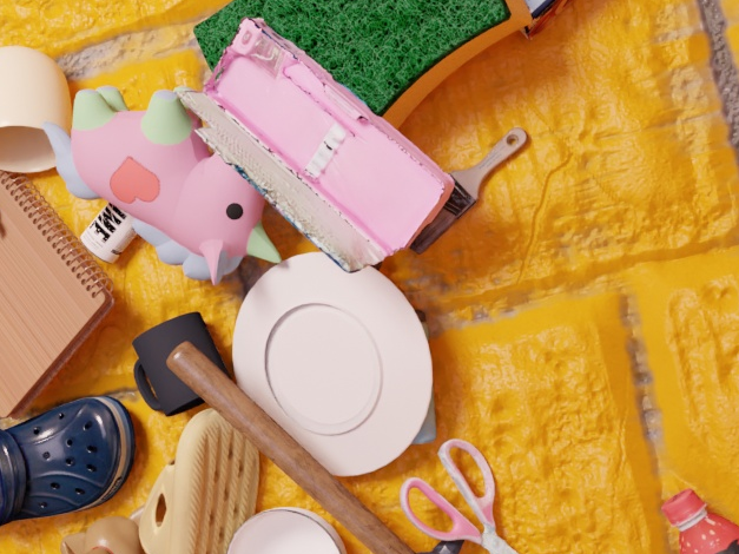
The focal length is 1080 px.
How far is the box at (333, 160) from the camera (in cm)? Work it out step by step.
Opposite edges: (216, 65), (414, 239)
Physical span ≈ 21.5 cm
Span in pixels = √((414 - 216)² + (239 - 65)²) = 264 px
Distance = focal length · physical span / span in pixels = 1080 · 21.5 / 264 = 88.0 cm
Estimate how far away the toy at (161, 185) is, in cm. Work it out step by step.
Opposite edges: (80, 90), (232, 272)
Physical span ≈ 21.4 cm
Span in pixels = √((232 - 80)² + (272 - 90)²) = 237 px
Distance = focal length · physical span / span in pixels = 1080 · 21.4 / 237 = 97.5 cm
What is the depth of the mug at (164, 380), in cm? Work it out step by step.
Opposite edges: (155, 325), (196, 406)
Physical span ≈ 8.7 cm
Span in pixels = √((196 - 155)² + (406 - 325)²) = 91 px
Distance = focal length · physical span / span in pixels = 1080 · 8.7 / 91 = 103.3 cm
